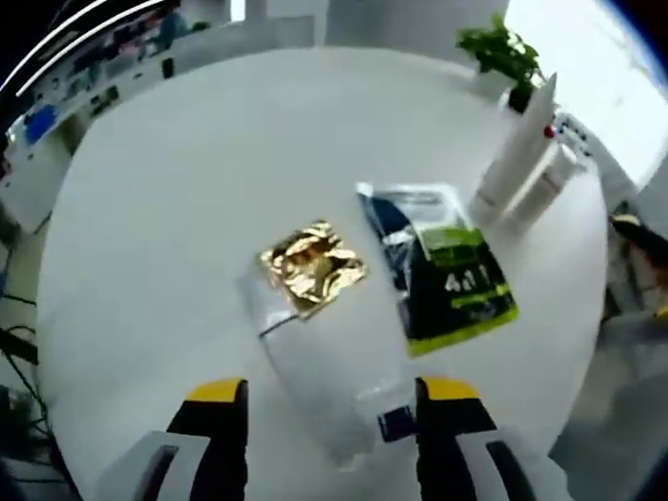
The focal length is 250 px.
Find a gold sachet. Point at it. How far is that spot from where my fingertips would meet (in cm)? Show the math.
Where the fingertips would meet: at (318, 370), depth: about 12.4 cm
Gold sachet: at (311, 264), depth: about 18.1 cm
Ahead = object depth - fingertip depth = 18.1 - 12.4 = 5.7 cm
Right of the fingertips: about -0.6 cm
Down from the fingertips: about -6.0 cm
Total distance = sqrt(ahead^2 + right^2 + down^2) = sqrt(5.7^2 + (-0.6)^2 + (-6.0)^2) = 8.3 cm
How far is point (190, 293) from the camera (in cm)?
16.6
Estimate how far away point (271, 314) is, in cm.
16.3
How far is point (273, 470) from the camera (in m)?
0.115
